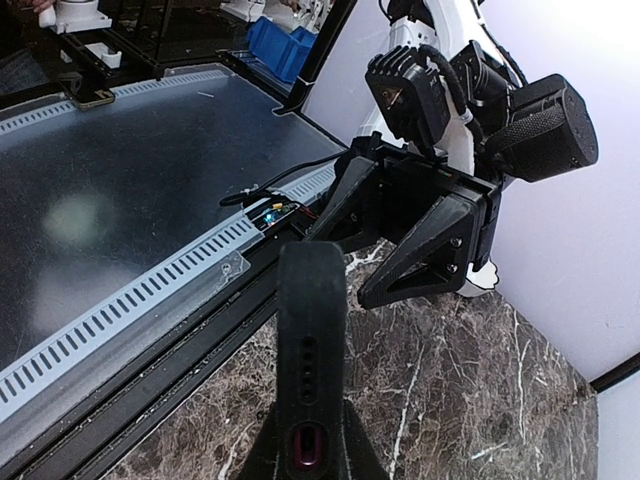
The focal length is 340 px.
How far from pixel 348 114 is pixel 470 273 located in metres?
0.40

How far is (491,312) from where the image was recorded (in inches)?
22.20

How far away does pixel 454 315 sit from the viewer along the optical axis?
1.681ft

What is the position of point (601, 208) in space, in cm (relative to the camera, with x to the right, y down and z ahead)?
(55.2, -6.1, 48.5)

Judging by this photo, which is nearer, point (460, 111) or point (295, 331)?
point (295, 331)

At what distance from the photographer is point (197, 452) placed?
24.9 cm

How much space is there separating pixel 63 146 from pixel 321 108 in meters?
0.52

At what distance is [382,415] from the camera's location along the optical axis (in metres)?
0.35

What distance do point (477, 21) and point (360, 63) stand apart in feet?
1.17

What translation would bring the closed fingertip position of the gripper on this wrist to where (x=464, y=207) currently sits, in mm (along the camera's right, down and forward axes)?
(83, -70, 79)

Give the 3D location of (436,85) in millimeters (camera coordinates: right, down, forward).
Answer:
(65, -80, 157)

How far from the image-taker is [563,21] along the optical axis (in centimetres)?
38.7

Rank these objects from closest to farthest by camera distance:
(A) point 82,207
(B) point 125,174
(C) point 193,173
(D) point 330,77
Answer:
(A) point 82,207, (B) point 125,174, (C) point 193,173, (D) point 330,77

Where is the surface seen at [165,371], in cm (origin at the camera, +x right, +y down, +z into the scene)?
(-13.6, 12.2, 28.6)

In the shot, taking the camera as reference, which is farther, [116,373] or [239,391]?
[239,391]

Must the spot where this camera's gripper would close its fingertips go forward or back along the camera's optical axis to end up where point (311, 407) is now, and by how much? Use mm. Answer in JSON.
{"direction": "back", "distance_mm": 32}

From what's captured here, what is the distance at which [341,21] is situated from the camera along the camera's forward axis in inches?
22.58

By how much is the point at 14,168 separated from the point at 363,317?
51.1cm

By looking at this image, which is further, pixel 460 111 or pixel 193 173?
pixel 193 173

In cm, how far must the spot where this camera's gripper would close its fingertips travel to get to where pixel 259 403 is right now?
24.1

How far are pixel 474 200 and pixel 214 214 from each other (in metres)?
0.34

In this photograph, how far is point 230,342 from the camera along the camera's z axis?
0.34 m

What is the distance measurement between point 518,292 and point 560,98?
585 millimetres

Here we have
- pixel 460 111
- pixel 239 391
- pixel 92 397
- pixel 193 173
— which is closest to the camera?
pixel 460 111

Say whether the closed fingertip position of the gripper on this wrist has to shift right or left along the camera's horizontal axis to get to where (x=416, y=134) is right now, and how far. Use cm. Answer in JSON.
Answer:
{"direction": "right", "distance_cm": 6.0}

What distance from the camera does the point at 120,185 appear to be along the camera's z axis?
0.39m

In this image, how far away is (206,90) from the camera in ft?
2.09
